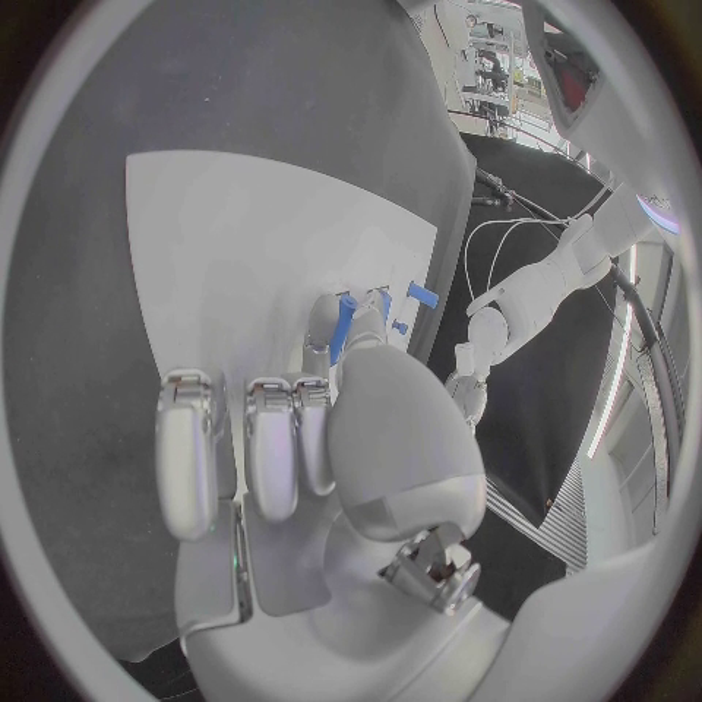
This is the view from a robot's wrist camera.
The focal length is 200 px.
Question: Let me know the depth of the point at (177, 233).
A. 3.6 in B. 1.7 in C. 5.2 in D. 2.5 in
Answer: D. 2.5 in

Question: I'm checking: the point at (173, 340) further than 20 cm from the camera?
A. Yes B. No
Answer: B. No

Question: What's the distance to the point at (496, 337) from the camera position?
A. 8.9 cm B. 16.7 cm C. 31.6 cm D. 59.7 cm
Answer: C. 31.6 cm

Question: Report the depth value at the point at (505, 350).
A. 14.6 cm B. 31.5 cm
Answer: B. 31.5 cm

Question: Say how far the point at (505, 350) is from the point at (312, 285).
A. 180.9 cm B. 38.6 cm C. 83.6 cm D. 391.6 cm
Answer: B. 38.6 cm

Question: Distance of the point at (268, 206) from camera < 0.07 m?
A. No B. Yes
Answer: A. No

